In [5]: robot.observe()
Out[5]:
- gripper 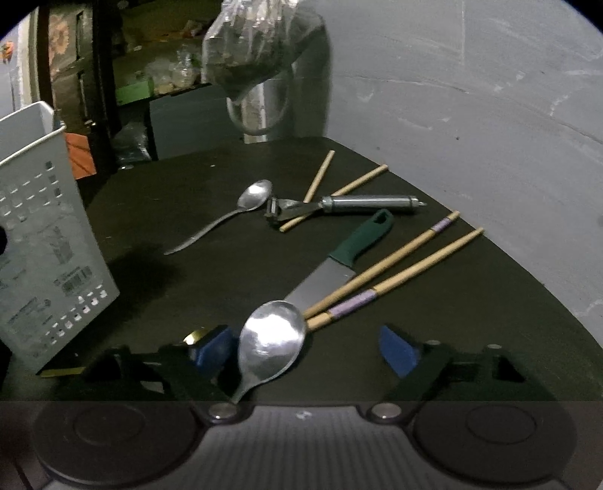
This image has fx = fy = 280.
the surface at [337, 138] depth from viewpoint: 21.1 in
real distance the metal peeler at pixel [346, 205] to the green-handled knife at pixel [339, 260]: 3.4 in
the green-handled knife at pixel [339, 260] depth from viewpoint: 8.5 in
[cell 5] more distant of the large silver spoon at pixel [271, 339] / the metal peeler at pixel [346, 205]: The metal peeler
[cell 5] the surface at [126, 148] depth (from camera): 53.6 in
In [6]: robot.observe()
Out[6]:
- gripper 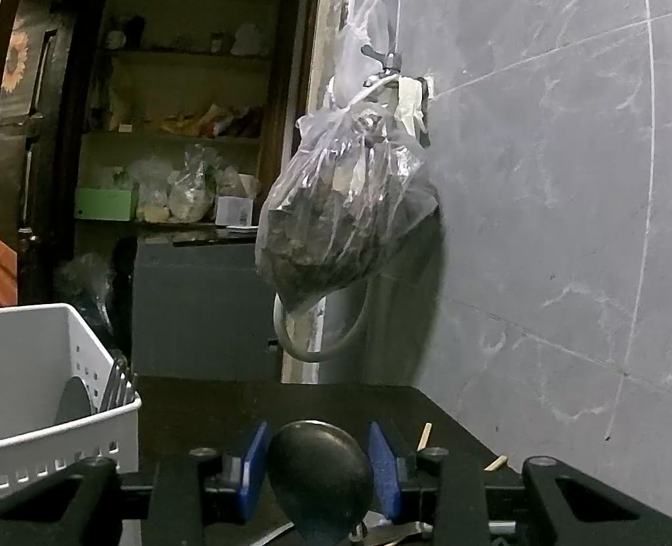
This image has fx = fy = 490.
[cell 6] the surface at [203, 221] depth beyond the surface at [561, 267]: 63.7 in
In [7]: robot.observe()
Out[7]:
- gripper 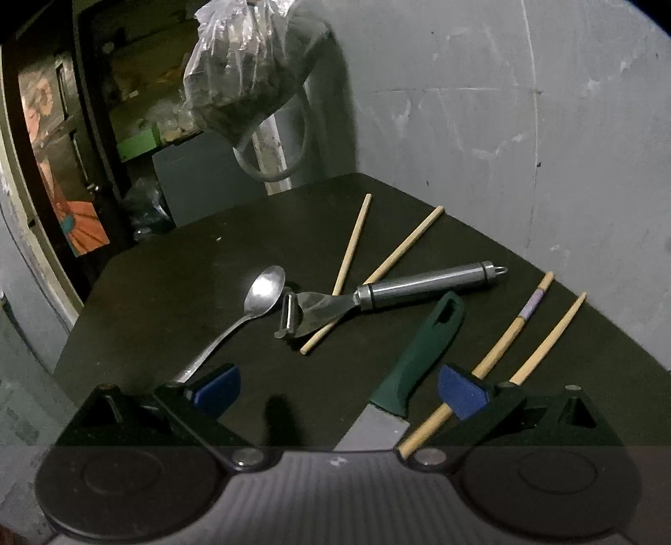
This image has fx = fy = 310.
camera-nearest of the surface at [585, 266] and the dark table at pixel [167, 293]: The surface at [585, 266]
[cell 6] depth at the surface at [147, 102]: 76.0 in
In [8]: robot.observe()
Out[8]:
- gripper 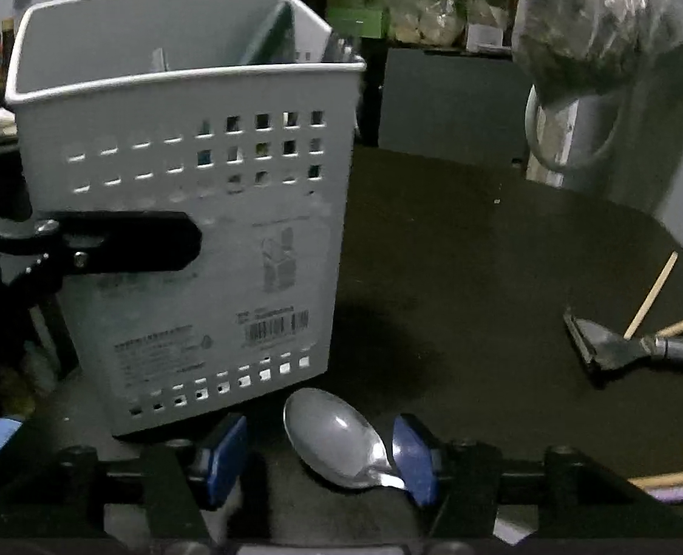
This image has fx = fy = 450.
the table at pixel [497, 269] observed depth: 12.8 in
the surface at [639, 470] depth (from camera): 6.5 in
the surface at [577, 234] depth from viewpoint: 16.2 in
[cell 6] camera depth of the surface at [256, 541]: 12.3 in
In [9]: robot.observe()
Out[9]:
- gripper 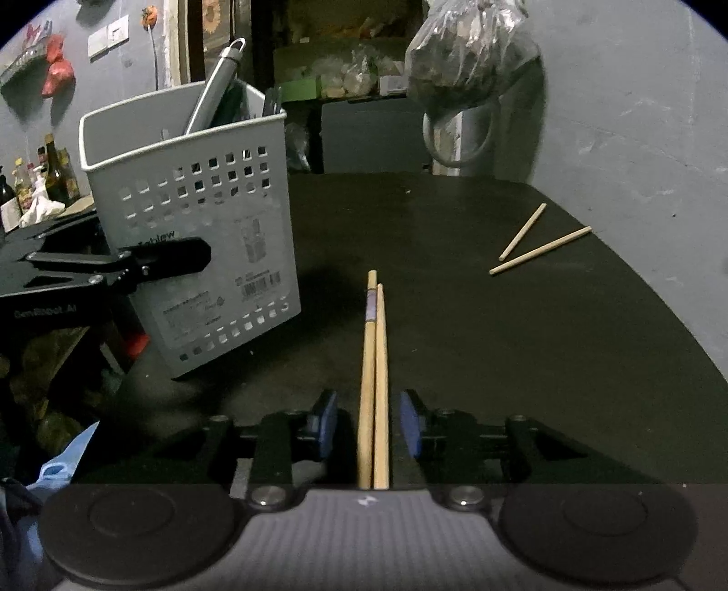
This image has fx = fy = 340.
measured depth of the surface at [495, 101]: 23.6 in
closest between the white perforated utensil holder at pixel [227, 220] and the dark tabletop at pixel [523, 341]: The white perforated utensil holder
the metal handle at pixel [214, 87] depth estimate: 6.6 in
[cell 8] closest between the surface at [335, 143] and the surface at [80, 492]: The surface at [80, 492]
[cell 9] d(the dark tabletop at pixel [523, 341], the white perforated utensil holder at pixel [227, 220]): 8.1 in
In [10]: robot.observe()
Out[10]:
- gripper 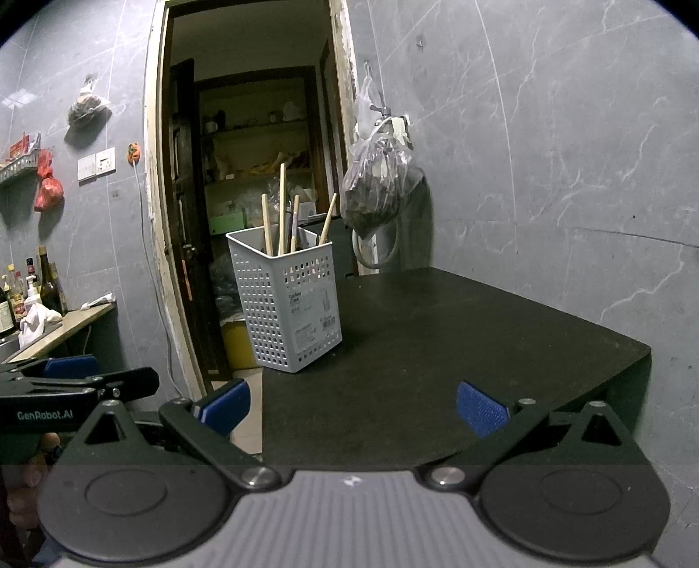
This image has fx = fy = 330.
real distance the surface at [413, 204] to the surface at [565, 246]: 23.8 in
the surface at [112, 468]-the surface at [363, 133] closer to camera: The surface at [112, 468]
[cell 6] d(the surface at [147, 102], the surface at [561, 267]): 77.0 in
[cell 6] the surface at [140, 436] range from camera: 17.6 in
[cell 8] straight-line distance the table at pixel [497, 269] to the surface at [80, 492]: 12.3 in
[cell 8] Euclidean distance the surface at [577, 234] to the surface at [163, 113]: 16.2 in
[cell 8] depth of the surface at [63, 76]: 6.0 in
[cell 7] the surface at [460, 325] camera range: 7.6 in
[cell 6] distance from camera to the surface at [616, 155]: 14.5 in
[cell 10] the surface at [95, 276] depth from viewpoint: 35.7 in
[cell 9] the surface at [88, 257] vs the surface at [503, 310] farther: The surface at [503, 310]
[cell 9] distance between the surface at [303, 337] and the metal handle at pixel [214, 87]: 7.3 in
